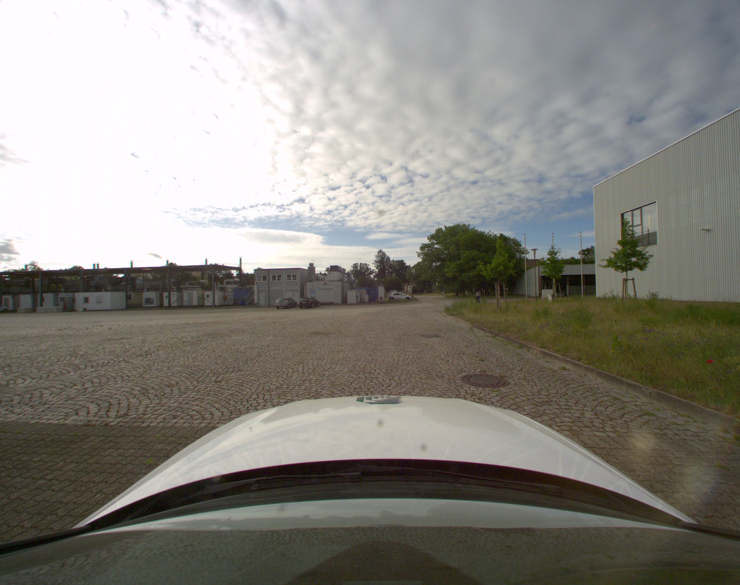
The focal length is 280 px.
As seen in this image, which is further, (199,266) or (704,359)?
(199,266)

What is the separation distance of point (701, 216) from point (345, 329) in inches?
1247

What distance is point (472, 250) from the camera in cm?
5761

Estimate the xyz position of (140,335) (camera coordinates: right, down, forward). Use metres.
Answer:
(-10.33, 1.94, 12.20)

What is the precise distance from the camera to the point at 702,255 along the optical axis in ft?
76.2

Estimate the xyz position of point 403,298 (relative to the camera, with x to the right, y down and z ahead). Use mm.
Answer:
(5302, 1514, 52519)

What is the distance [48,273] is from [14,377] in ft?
220

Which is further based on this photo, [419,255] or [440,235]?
[419,255]

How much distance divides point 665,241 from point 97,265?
3517 inches

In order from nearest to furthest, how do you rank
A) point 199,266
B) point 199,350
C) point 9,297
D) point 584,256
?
1. point 199,350
2. point 584,256
3. point 199,266
4. point 9,297

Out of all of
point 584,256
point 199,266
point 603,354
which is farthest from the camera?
point 199,266

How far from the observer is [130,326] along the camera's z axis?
1612 centimetres

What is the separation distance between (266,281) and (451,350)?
135 feet

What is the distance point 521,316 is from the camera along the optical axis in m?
14.3

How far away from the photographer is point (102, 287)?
4926 centimetres

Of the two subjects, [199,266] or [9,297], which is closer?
[199,266]

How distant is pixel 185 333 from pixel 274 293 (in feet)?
107

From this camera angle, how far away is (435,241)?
66.3 meters

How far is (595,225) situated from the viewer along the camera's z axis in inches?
1393

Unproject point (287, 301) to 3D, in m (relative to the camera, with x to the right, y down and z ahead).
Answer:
(-11.56, 1.39, 36.29)

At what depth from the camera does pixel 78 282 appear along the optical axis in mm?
50597

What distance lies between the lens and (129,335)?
490 inches

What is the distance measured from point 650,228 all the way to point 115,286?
7954 centimetres
